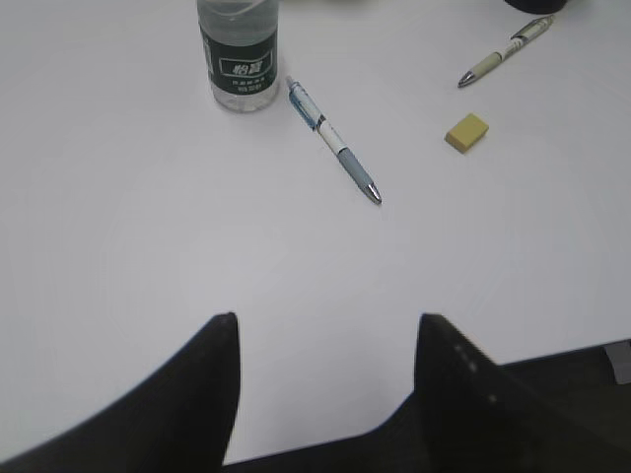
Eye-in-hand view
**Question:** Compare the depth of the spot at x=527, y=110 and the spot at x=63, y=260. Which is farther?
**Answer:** spot at x=527, y=110

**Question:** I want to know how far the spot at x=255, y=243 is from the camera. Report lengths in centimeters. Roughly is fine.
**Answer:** 37

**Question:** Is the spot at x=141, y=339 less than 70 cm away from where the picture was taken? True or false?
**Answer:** true

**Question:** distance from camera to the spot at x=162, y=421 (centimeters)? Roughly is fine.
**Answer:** 7

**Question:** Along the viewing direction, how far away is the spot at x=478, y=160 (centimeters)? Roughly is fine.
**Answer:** 42

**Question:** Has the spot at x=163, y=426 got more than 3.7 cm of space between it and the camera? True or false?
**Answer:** true

